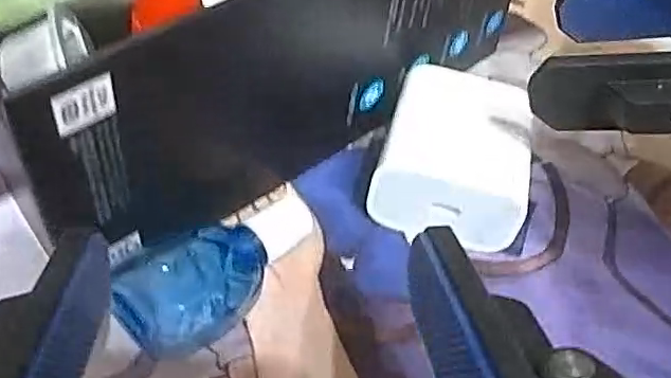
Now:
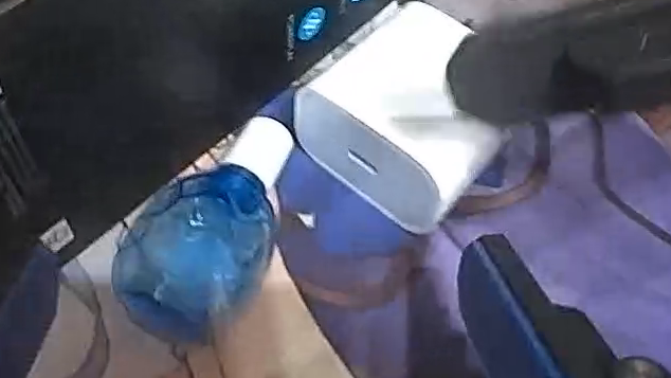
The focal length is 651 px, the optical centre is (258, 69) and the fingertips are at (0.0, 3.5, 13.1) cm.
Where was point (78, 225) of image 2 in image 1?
[149, 239]
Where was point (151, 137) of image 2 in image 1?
[227, 171]
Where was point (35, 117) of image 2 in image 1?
[137, 136]
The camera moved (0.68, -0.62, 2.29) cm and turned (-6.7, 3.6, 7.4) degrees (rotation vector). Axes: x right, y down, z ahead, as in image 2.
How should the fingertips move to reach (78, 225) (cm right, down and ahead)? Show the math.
Same point in image 1: (149, 239)
Lens distortion: too large to triangulate
Estimated depth ≈ 13.8 cm
Right of the camera ≈ -4.0 cm
Down from the camera ≈ 3.5 cm
From the fingertips = (right, down, depth) − fingertips = (-4.0, 3.5, 13.8) − (0.0, 3.5, 13.1) = (-4.0, 0.0, 0.7) cm
Would closing now pinch that exact spot? maybe
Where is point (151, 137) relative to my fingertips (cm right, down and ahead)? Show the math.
Same point in image 1: (227, 171)
Lens distortion: small
With the camera's turn undone = (227, 171) rotated by (6.7, -3.6, -7.4) degrees = (195, 100)
Parallax in x = 195 − 151 = 44 px
Pixels from centre = 195 − 258 = -63 px
Depth = (focal length × move right − pixels from centre × move ahead) / parallax = (651 × 0.68 − (-63) × 2.29) / 44 = (442.68 − (-144.27)) / 44 = 586.95 / 44 = 13.3 cm
Right of the camera = (x − centre x) × depth / focal length = (151 − 258) × 13.3 / 651 = -2.2 cm
Down from the camera = (y − centre y) × depth / focal length = (137 − 69) × 13.3 / 651 = 1.4 cm
From the fingertips = (right, down, depth) − fingertips = (-2.2, 1.4, 13.3) − (0.0, 3.5, 13.1) = (-2.2, -2.1, 0.2) cm
Would closing now pinch that exact spot? no
